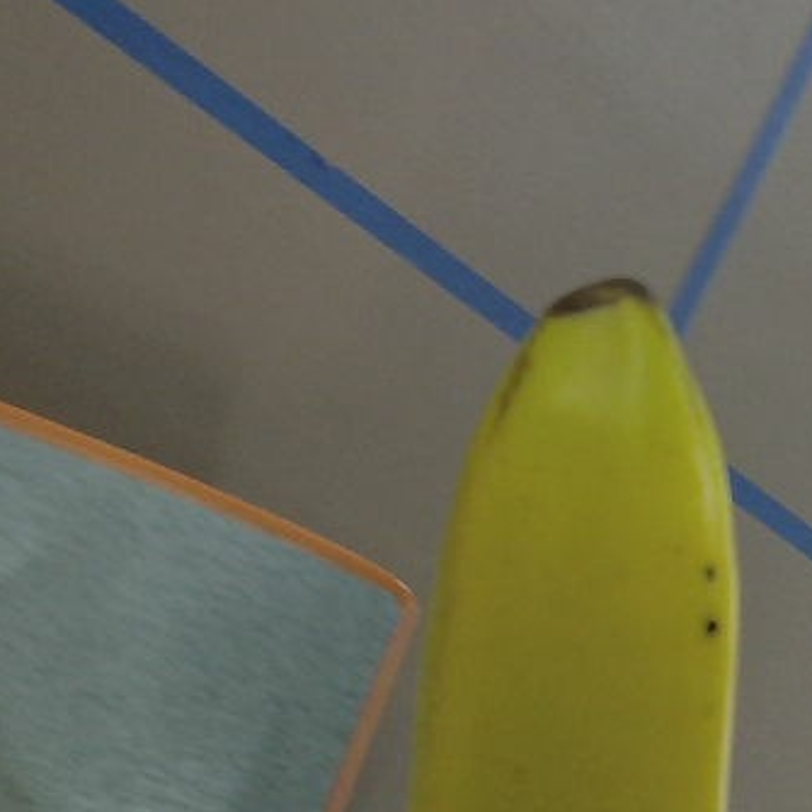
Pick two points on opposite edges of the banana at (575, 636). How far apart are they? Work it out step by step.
Actual size ~ 3.8 cm
Opposite edges: (431, 626), (735, 648)
Size in the image = sqrt((735 - 431)**2 + (648 - 626)**2) = 305 px
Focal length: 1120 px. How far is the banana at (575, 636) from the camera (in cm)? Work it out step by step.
Depth = focal length * actual size / size in the image = 1120 * 3.8 / 305 = 14.0 cm
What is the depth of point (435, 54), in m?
0.315
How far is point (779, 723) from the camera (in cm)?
38.4
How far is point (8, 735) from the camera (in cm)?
23.1
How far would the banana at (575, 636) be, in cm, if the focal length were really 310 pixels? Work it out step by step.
Depth = focal length * actual size / size in the image = 310 * 3.8 / 305 = 3.9 cm
